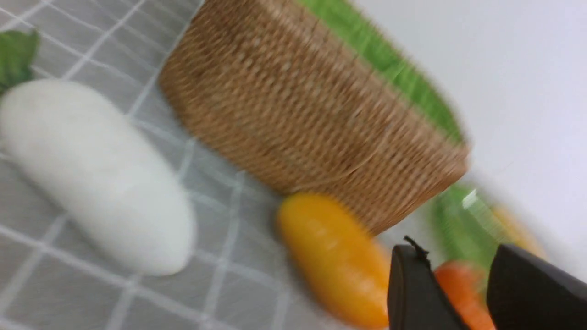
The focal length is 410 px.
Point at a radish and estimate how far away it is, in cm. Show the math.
Pixel: (96, 174)
Opposite edges: (16, 86), (190, 258)
Span in the image = √((190 - 16)² + (258 - 86)²) = 245 px
True span ≈ 14.0 cm
Depth = focal length × true span / span in the image = 410 × 14.0 / 245 = 23.4 cm
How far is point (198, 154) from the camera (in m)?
0.330
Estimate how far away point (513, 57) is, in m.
0.733
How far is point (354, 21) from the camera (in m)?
0.438
